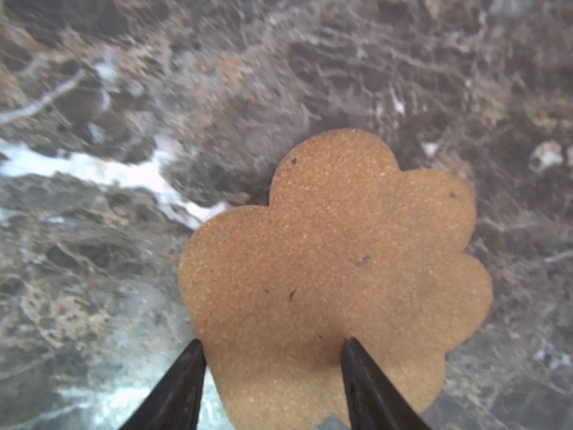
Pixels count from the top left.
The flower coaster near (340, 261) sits 9.5 centimeters from the camera.
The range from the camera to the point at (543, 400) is 12.7 centimeters.
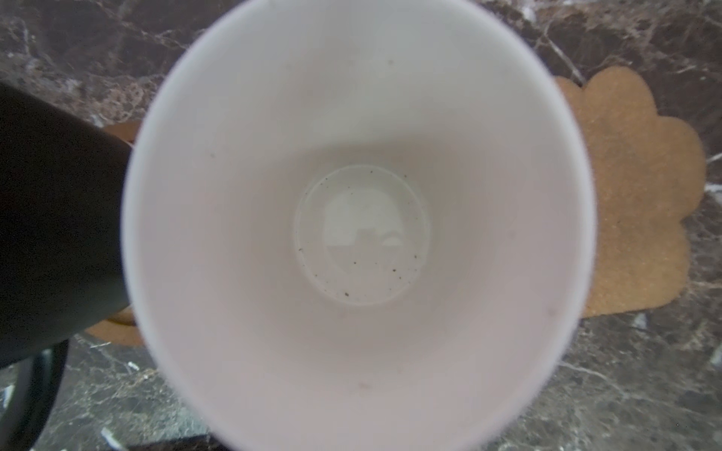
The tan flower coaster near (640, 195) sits 13.5 centimeters from the camera.
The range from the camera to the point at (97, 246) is 7.5 centimeters.
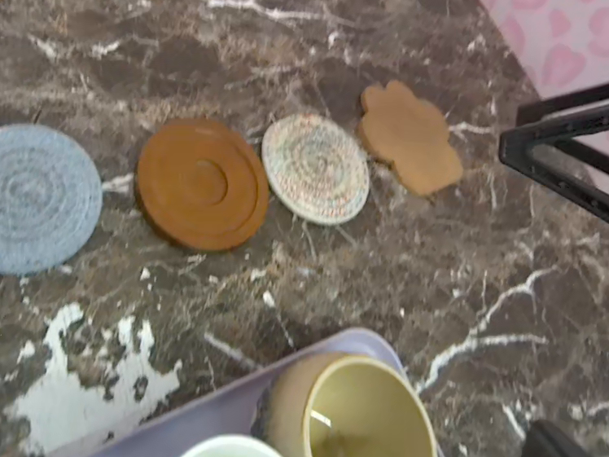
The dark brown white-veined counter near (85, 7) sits 44.9 centimeters from the camera.
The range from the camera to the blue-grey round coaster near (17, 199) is 35.8 centimeters.
